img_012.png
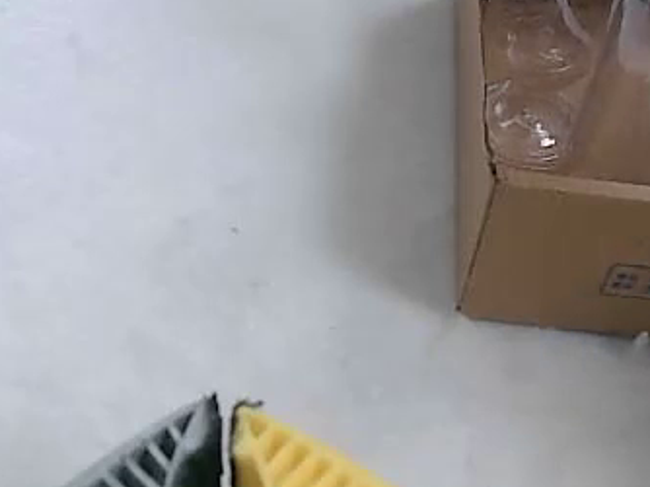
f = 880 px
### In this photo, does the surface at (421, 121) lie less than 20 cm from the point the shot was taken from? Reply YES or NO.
NO.

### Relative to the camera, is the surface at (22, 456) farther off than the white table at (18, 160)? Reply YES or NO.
NO.

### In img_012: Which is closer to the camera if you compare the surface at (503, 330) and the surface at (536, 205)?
The surface at (536, 205).

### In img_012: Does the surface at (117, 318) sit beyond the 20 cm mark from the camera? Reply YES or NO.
YES.

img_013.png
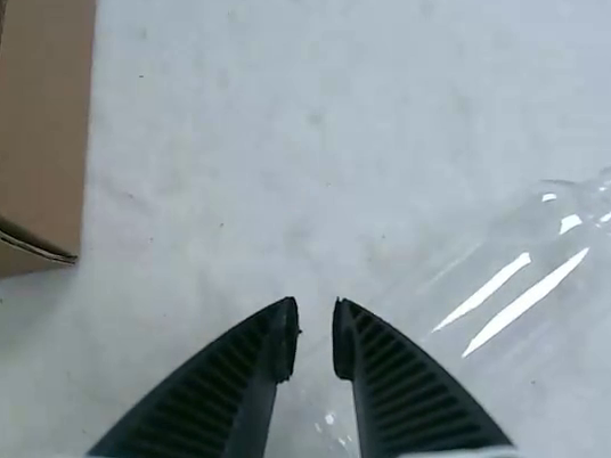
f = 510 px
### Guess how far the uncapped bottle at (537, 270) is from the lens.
Approx. 16 cm.

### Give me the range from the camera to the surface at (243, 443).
Approx. 9 cm.

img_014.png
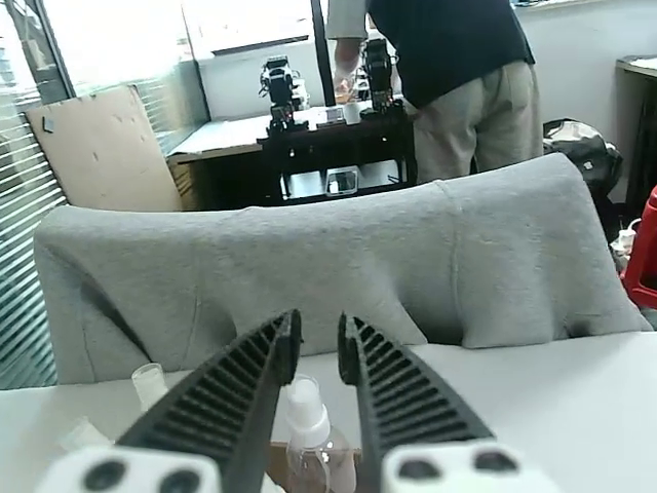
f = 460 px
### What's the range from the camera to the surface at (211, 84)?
Approx. 228 cm.

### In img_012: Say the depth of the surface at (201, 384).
Approx. 23 cm.

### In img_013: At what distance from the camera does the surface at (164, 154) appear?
Approx. 20 cm.

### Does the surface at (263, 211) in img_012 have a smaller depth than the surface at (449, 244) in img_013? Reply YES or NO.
NO.

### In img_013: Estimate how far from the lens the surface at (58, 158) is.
Approx. 18 cm.

